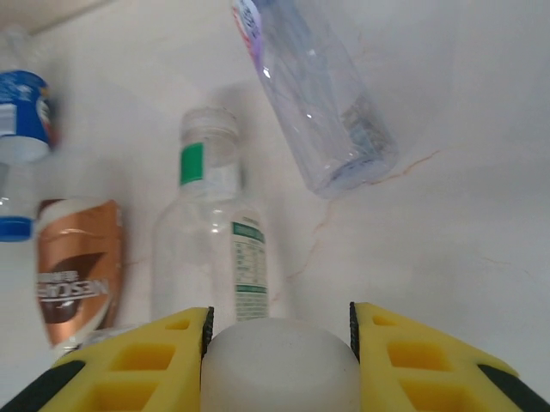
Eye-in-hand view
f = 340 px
Can you tell how far the blue-labelled bottle at [21, 129] is from the camera? In centimetres, please. Leave out the unit.
=> 32.2
Can you tell how far point [494, 31] is from the camera? In centimetres, please. Leave out the unit.
=> 19.9
Can you tell how far point [391, 197] is from the camera? In centimetres, please. Leave out the unit.
=> 20.6
Can you tell how far point [244, 397] is from the camera? In centimetres, please. Leave out the unit.
=> 6.6
Can you tell how far point [527, 39] is from the camera? In centimetres, please. Leave out the unit.
=> 19.0
Can you tell how far point [387, 356] is from the camera? In centimetres, please. Leave out the unit.
=> 6.4
